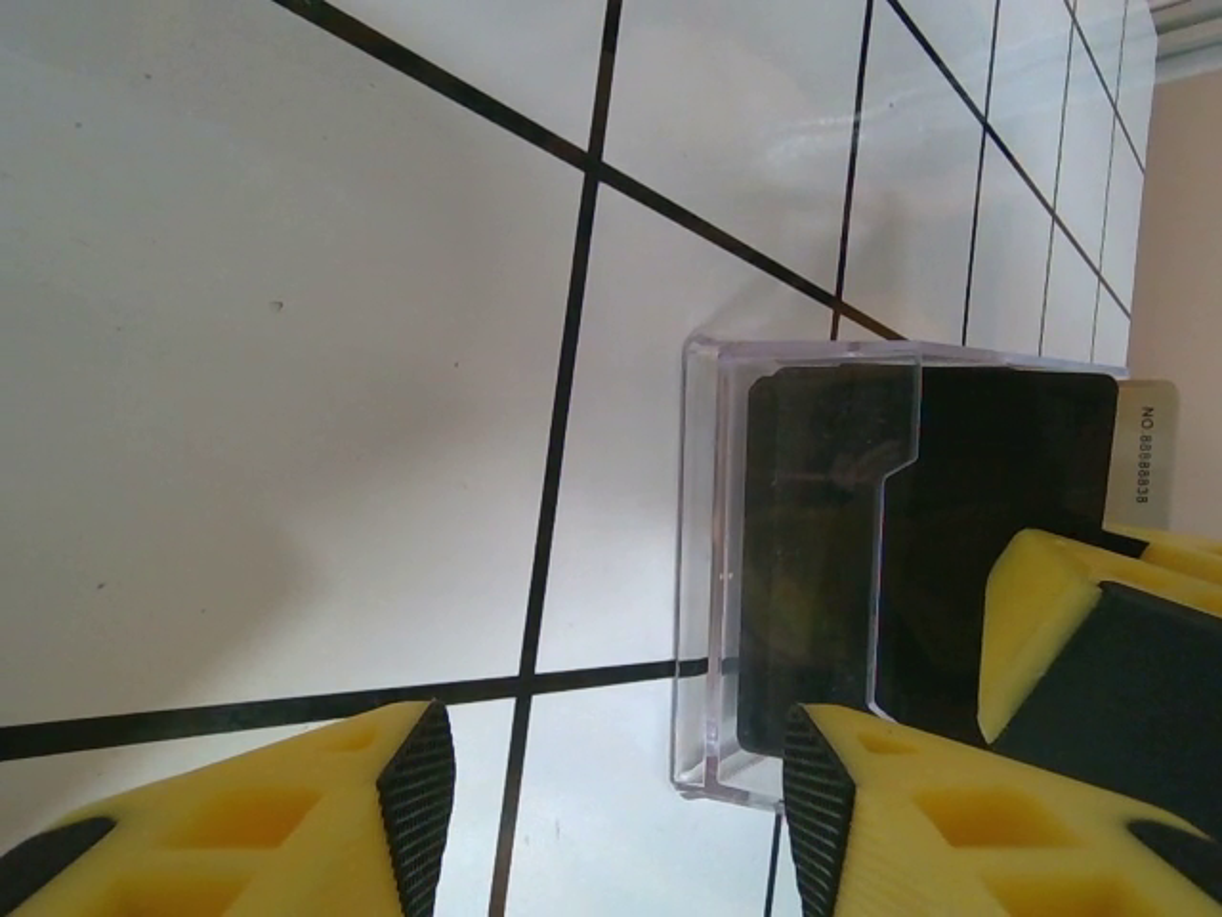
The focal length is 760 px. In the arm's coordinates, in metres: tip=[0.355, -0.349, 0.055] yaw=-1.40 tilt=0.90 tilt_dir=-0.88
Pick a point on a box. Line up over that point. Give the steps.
Box: pixel (711, 574)
Spot straight below the gripper: (414, 659)
Error right in the image ≈ 0.080 m
Error up in the image ≈ 0.003 m
Image right, in the arm's axes = (cos(yaw), sin(yaw)) = (cos(-1.40), sin(-1.40)) = (0.170, -0.985)
Image up, in the arm's axes = (-sin(yaw), cos(yaw)) = (0.985, 0.170)
Move = error right × image right + error up × image up = 0.080 × (0.170, -0.985) + 0.003 × (0.985, 0.170) = (0.017, -0.078) m
New position = tip + move = (0.355, -0.349) + (0.017, -0.078) = (0.372, -0.427) m
Length of the move = √(0.017² + (-0.078)²) = 0.080 m
Lined up already (within 0.02 m)? 0.080 ≥ 0.02, so no
